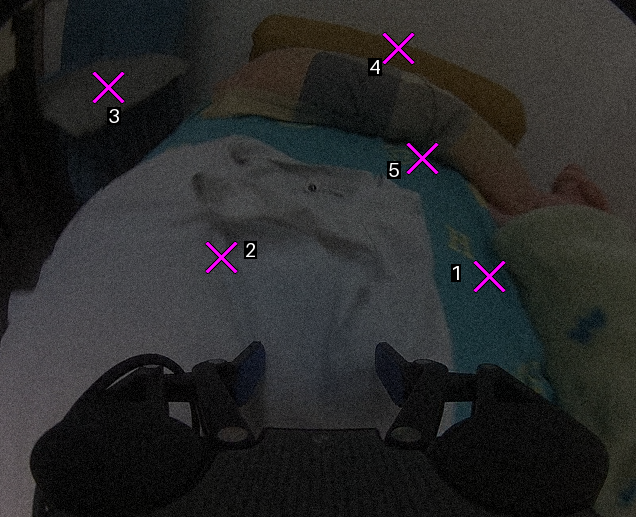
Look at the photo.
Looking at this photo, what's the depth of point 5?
about 43.9 cm
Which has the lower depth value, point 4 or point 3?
point 3
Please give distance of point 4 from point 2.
about 72.7 cm
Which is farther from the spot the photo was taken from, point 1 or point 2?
point 1
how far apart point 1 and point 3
about 76.5 cm
